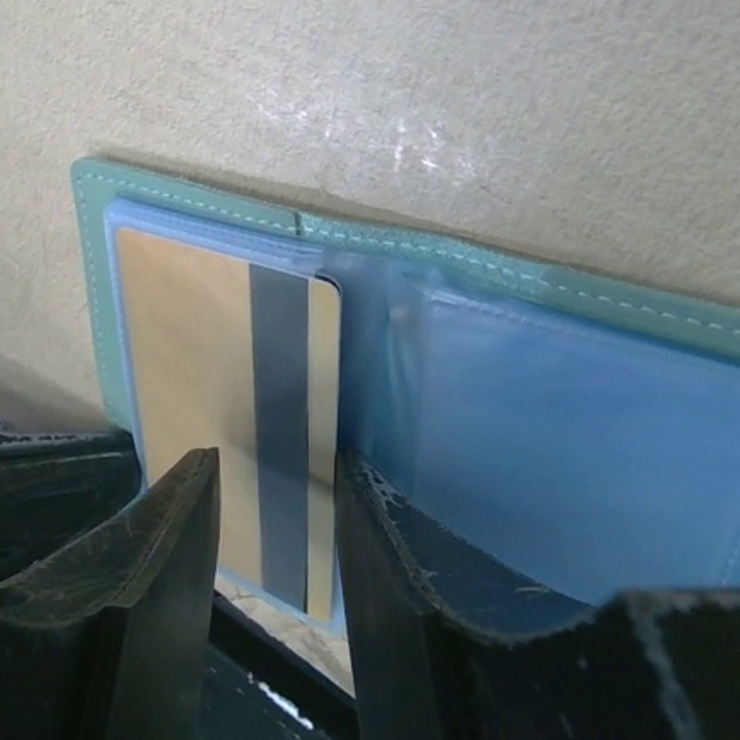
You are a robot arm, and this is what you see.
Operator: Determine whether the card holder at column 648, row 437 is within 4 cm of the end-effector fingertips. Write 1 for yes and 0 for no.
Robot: 0
